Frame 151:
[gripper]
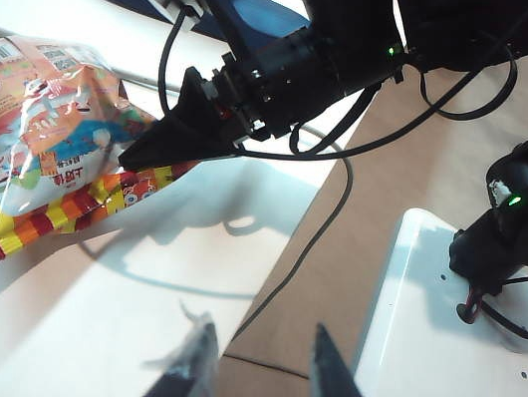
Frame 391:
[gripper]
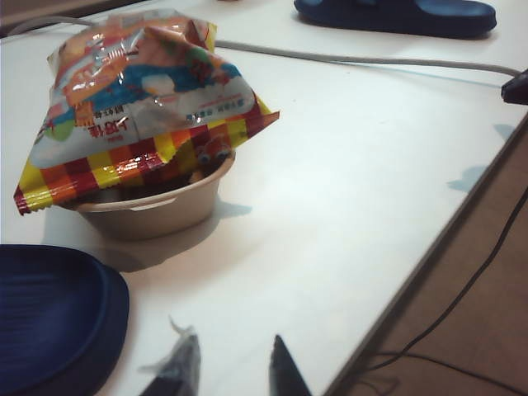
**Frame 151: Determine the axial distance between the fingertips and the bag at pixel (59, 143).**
164 millimetres

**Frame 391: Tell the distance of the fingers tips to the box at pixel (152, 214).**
136 millimetres

